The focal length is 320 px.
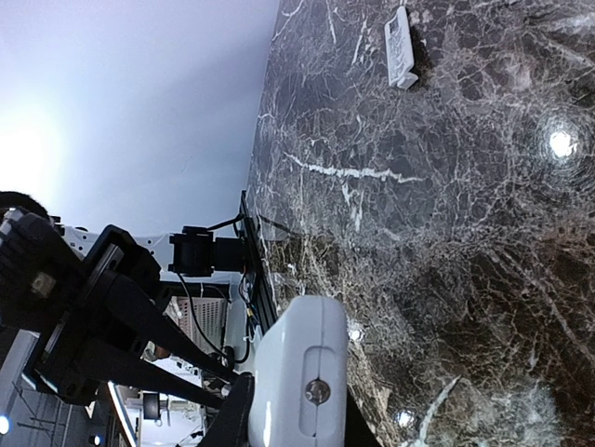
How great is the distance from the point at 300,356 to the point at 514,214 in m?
0.093

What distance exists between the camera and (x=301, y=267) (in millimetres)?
320

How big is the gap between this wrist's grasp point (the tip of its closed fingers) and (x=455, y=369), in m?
0.077

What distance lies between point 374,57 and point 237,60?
1.594ft

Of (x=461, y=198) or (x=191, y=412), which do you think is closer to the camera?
(x=461, y=198)

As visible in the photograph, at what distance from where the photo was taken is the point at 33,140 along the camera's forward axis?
1.855 feet

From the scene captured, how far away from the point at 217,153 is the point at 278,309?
0.424 m

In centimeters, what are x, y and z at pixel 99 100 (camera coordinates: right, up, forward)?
(-41.0, 26.7, 56.9)

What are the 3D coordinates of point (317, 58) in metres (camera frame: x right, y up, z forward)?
(0.031, 0.177, 0.309)

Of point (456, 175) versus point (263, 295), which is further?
point (263, 295)

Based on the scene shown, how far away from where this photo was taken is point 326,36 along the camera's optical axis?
11.28 inches

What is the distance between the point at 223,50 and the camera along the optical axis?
1.909 feet

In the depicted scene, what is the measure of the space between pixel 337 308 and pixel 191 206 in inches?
28.10

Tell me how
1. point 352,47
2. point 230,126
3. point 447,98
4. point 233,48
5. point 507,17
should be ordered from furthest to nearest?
point 230,126, point 233,48, point 352,47, point 447,98, point 507,17

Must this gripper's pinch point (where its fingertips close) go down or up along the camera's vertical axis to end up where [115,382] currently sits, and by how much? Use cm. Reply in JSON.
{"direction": "down", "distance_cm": 2.1}

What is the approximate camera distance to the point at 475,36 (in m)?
0.110

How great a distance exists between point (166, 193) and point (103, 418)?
5787 millimetres

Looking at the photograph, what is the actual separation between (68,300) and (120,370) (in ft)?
0.136

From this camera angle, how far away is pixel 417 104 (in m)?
0.154

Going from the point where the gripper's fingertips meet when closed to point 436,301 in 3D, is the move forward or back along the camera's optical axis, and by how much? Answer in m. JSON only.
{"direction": "forward", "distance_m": 0.042}

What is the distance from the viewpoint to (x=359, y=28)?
21.9 centimetres

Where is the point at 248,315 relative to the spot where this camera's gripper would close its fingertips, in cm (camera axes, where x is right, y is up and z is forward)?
(-7.2, -10.9, 45.4)

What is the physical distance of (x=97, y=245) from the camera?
150 millimetres

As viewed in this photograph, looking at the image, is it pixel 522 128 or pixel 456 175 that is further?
pixel 456 175

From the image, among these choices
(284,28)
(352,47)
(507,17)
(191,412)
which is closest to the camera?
(507,17)

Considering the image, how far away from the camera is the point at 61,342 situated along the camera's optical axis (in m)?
0.118

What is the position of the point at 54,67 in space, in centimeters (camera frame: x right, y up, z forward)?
(-51.2, 34.1, 50.7)
